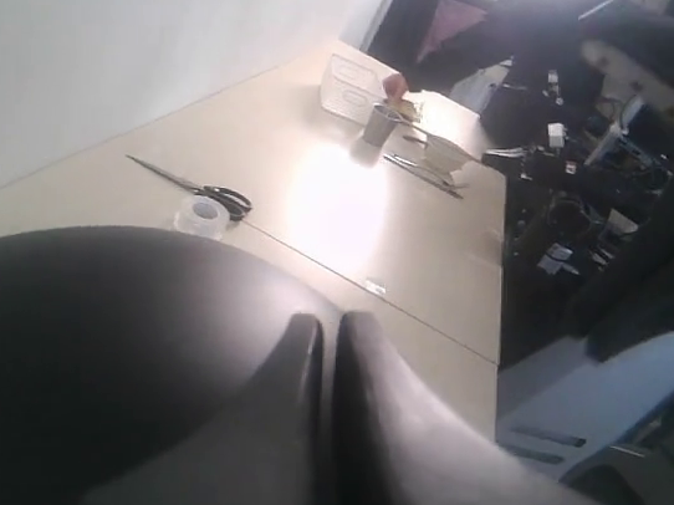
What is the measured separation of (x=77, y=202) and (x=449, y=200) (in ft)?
2.36

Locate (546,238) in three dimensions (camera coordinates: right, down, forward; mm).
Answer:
(360, -25, 1057)

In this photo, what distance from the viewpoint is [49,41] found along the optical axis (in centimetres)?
59.3

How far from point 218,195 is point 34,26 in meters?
0.32

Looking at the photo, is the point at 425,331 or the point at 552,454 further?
the point at 552,454

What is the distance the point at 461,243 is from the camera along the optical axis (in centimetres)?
108.4

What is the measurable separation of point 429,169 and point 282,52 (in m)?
0.40

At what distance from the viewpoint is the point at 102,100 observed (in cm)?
74.1

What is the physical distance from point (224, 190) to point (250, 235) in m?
0.08

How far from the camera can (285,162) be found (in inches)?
39.87

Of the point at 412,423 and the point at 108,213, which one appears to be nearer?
the point at 412,423

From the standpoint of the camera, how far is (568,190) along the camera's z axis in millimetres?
1027

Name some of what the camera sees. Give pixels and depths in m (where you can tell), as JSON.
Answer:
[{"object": "cup", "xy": [378, 122], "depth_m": 1.218}, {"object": "tape roll", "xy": [200, 214], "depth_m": 0.772}, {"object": "clear box", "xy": [353, 83]}]

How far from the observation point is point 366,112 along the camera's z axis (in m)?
1.26

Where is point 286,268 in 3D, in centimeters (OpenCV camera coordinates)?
(-6.5, 2.0, 79.7)

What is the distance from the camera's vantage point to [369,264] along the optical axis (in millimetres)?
900

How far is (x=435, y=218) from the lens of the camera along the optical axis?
1.12m

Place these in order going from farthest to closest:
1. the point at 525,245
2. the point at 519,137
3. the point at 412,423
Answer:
the point at 519,137 → the point at 525,245 → the point at 412,423
